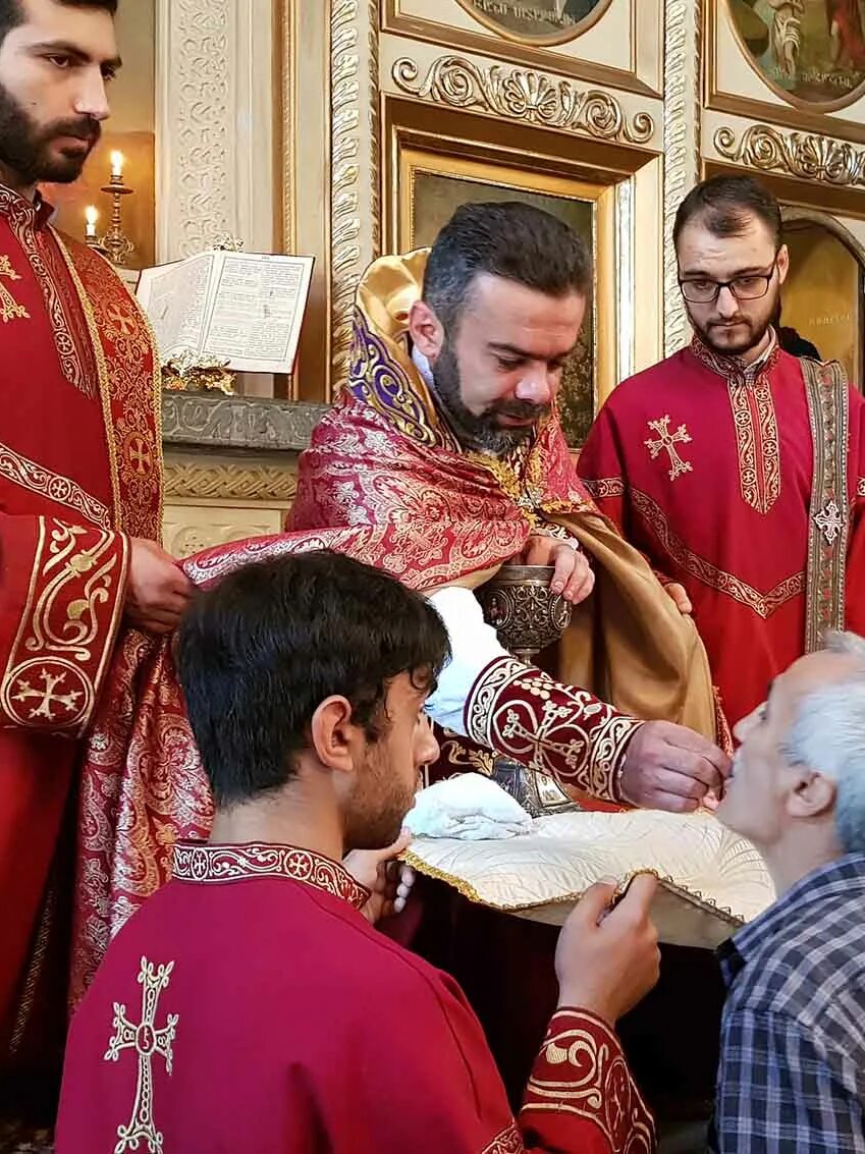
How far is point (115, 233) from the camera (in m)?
5.06
